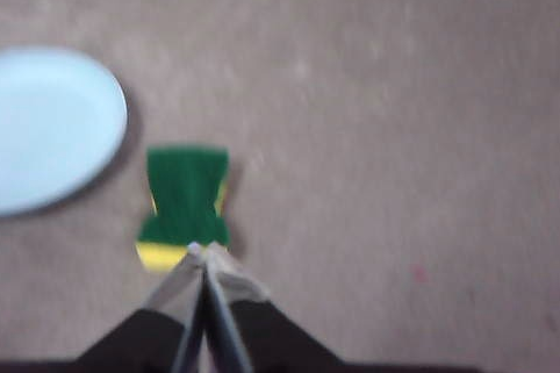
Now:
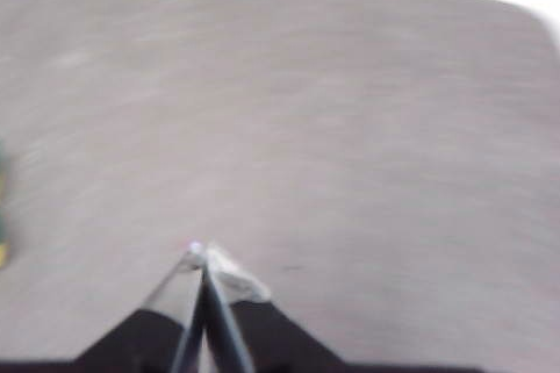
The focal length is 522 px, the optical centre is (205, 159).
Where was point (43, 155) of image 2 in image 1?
[263, 162]
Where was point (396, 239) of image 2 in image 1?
out of view
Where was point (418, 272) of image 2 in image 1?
out of view
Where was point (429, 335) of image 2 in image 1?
out of view
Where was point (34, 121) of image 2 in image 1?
[256, 128]
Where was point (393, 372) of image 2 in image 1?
on the gripper
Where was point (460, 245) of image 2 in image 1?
out of view
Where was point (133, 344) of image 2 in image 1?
on the gripper
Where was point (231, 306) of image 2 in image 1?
on the gripper
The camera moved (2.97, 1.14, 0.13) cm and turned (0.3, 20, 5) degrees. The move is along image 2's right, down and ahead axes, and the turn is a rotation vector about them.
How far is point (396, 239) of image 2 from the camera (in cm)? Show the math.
Same point in image 1: out of view, so can't triangulate
Depth: about 46.3 cm
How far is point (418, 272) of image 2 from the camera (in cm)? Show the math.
Same point in image 1: out of view, so can't triangulate
Depth: about 44.4 cm
